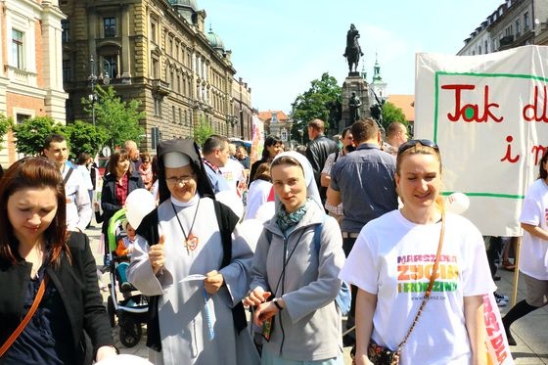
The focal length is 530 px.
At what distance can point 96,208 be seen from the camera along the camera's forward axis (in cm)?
867

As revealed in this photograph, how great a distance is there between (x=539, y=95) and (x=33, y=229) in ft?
15.3

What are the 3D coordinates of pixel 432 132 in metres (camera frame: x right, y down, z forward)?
(1.52, -0.48, 5.04)

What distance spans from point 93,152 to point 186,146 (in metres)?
32.6

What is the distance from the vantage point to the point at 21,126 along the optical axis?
90.1 ft

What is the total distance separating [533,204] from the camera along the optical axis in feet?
13.8

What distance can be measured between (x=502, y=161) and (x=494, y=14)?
7756 centimetres

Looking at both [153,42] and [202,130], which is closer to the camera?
[153,42]

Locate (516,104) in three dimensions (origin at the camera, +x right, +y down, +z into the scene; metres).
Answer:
(2.32, -0.75, 5.01)

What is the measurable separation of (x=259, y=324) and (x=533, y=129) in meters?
3.76

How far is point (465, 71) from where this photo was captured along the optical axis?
5.01 m

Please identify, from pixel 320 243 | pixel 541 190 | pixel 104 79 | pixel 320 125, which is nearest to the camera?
pixel 320 243

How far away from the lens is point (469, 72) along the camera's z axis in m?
5.01

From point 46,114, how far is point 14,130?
717 centimetres

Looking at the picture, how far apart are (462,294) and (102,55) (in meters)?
56.7

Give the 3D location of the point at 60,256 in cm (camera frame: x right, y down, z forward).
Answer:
(-91, 32, 227)

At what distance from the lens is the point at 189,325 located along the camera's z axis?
2.78 m

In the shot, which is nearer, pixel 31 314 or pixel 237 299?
pixel 31 314

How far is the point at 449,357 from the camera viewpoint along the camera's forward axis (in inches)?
84.9

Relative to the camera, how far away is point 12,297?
211cm

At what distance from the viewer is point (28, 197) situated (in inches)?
84.7

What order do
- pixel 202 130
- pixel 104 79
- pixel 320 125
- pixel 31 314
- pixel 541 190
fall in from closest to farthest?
pixel 31 314, pixel 541 190, pixel 320 125, pixel 104 79, pixel 202 130

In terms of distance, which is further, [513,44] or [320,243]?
[513,44]
